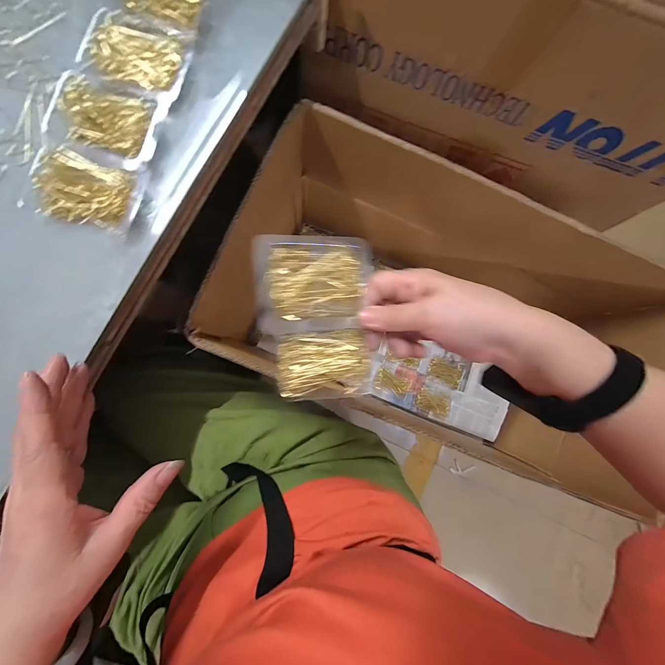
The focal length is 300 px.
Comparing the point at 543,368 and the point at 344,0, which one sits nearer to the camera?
the point at 543,368

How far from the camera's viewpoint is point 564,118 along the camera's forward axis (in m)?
0.391

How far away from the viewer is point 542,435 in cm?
53.5

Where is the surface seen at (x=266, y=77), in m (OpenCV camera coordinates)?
(-0.067, -0.259, 0.302)

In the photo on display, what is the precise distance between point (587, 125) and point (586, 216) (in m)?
0.219

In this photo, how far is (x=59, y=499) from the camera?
16.7 cm

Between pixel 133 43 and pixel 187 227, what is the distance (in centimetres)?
15.7

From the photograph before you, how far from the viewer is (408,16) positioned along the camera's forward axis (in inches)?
13.27

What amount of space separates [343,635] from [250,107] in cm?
43.7

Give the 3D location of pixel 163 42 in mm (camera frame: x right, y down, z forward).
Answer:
(-151, -257, 265)

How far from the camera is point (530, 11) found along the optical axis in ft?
0.961

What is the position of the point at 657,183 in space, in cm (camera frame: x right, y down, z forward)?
(49.3, -22.7, 45.3)

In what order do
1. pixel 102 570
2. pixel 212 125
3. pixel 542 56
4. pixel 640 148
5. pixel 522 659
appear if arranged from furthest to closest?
pixel 640 148 → pixel 542 56 → pixel 212 125 → pixel 102 570 → pixel 522 659

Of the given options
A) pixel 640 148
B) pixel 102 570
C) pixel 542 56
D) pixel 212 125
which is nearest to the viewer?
pixel 102 570

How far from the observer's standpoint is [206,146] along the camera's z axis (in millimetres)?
284

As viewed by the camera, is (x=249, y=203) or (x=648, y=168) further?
(x=648, y=168)

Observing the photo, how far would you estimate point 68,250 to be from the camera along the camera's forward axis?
25.6cm

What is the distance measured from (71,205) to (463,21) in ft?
1.424

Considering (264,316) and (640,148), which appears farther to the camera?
(640,148)

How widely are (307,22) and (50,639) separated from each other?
54.8 centimetres

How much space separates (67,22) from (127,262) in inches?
9.11

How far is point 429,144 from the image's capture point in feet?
1.572

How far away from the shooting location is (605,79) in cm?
33.7
